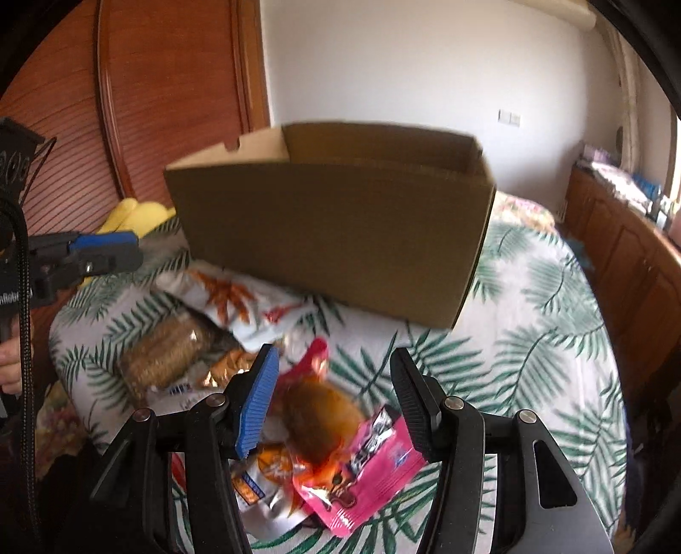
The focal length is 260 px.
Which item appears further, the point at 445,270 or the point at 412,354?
the point at 412,354

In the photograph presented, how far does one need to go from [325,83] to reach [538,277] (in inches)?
81.49

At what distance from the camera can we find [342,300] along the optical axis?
0.224 m

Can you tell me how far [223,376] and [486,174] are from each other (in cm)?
21.1

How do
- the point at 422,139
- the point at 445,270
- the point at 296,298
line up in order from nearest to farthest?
the point at 445,270, the point at 296,298, the point at 422,139

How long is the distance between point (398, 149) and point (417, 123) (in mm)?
1680

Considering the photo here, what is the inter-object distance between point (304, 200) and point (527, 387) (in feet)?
0.702

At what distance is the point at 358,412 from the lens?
0.125 metres

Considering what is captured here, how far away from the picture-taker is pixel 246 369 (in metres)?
0.155

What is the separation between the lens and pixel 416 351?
0.185 m

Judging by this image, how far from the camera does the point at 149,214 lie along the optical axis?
60.3cm

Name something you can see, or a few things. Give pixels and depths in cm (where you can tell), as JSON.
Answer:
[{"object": "pink packet", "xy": [340, 451], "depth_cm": 10.8}, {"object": "orange-and-silver packet", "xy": [264, 481], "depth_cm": 10.3}, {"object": "wooden headboard", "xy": [127, 98]}]

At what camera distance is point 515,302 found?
0.689ft

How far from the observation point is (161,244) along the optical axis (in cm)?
34.1

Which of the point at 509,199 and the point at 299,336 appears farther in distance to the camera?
the point at 509,199

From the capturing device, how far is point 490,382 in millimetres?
155

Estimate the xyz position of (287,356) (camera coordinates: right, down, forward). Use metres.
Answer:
(-0.034, 0.055, 0.188)

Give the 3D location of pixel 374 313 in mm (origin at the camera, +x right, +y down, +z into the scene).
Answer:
(35, 25, 216)
